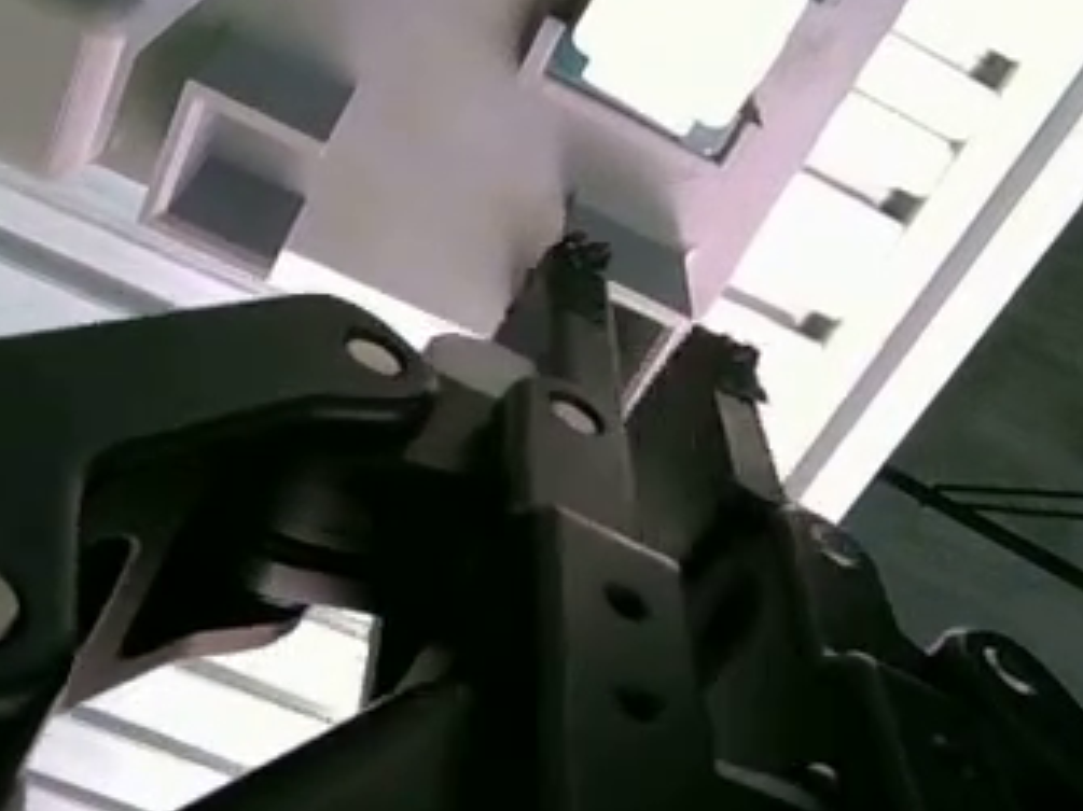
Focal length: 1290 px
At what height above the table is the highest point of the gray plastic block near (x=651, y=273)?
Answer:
about 39 millimetres
